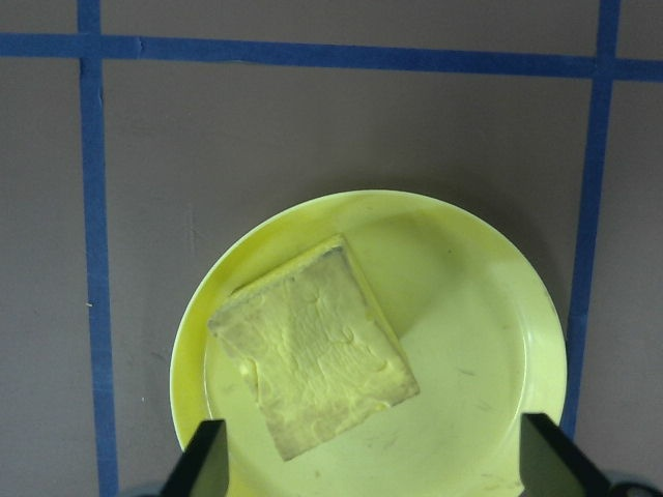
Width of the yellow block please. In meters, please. Around 0.055 m across.
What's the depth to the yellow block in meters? Its depth is about 0.175 m.
